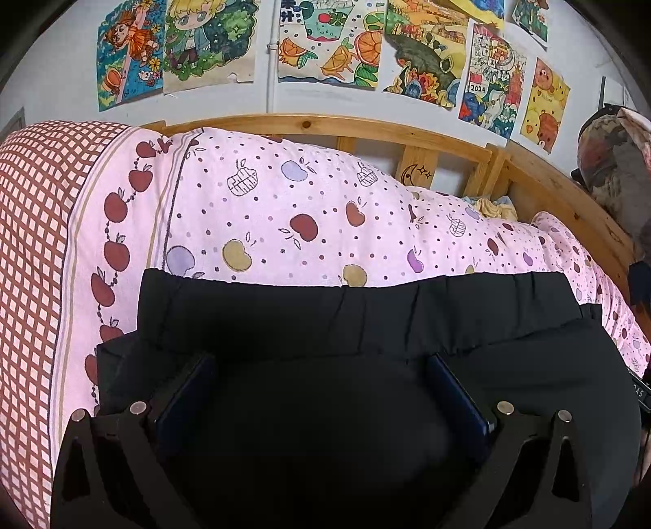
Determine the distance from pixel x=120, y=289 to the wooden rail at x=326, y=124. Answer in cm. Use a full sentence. From pixel x=120, y=289 to the wooden rail at x=326, y=124 it is 59.6 cm.
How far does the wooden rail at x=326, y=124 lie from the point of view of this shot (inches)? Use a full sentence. The wooden rail at x=326, y=124 has a depth from the camera of 21.1 in.
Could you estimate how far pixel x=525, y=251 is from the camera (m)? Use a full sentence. In this image, the depth of pixel x=525, y=251 is roughly 0.219 m.
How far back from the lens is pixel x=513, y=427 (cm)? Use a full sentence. In camera coordinates, pixel x=513, y=427 has a depth of 5.1 cm.
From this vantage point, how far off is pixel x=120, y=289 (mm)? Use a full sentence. The range from the camera to pixel x=120, y=289 is 103 mm.
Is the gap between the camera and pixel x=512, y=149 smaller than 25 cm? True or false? False.
